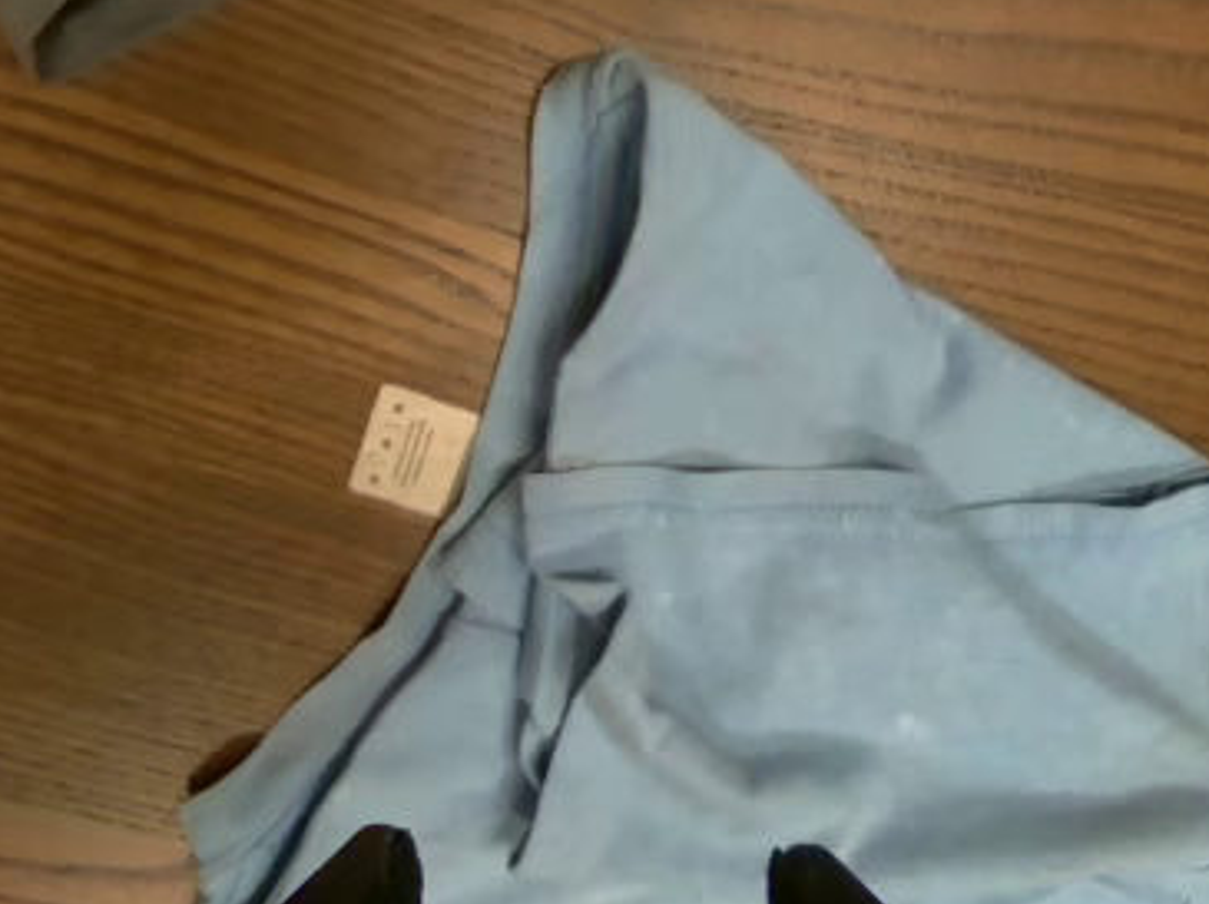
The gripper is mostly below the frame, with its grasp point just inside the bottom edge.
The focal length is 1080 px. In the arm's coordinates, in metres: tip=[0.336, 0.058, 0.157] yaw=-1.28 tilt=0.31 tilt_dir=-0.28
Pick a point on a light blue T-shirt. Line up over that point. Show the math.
Light blue T-shirt: at (842, 601)
Where the gripper would land: (479, 507)
Error right in the image ≈ 0.092 m
Error up in the image ≈ -0.027 m
Image right, in the arm's axes = (cos(yaw), sin(yaw)) = (cos(-1.28), sin(-1.28)) = (0.287, -0.958)
Image up, in the arm's axes = (-sin(yaw), cos(yaw)) = (0.958, 0.287)
Move = error right · image right + error up · image up = 0.092 · (0.287, -0.958) + (-0.027) · (0.958, 0.287) = (0.001, -0.096) m
New position = tip + move = (0.336, 0.058) + (0.001, -0.096) = (0.337, -0.038) m
Distance to move = √(0.001² + (-0.096)²) = 0.096 m
Already lined up (within 0.02 m)? 0.096 ≥ 0.02, so no
